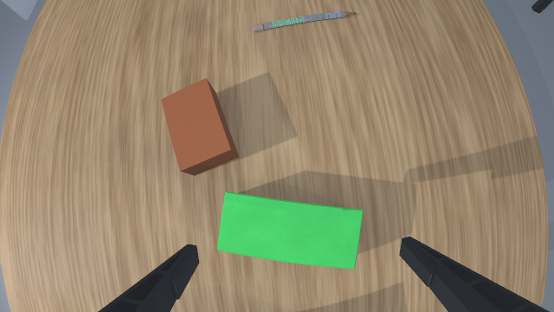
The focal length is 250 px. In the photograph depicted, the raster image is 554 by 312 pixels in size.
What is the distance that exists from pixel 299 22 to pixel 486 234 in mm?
268

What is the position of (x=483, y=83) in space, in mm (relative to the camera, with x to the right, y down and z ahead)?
(221, -77, 197)

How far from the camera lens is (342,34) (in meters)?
0.213

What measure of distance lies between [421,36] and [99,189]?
0.355 meters

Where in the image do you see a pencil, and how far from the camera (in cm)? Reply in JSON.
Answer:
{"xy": [301, 20], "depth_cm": 21.2}

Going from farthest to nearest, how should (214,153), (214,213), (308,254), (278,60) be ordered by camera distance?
(278,60)
(214,213)
(214,153)
(308,254)

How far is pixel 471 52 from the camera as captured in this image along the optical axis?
0.205 m

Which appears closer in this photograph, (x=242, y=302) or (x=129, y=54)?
(x=242, y=302)

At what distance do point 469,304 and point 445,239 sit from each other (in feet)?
0.484

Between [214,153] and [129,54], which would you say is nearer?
[214,153]

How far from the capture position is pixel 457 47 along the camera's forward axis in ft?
0.677

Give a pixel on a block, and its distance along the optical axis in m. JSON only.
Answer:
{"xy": [290, 230], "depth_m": 0.152}

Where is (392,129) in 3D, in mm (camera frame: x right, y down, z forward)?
(96, -22, 194)

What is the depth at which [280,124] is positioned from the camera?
0.200 m

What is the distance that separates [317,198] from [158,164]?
135 mm

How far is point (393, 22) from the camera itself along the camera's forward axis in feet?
0.704

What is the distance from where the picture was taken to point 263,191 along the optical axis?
19.0 cm

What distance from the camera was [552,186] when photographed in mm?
715

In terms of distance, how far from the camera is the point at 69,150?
0.209 metres
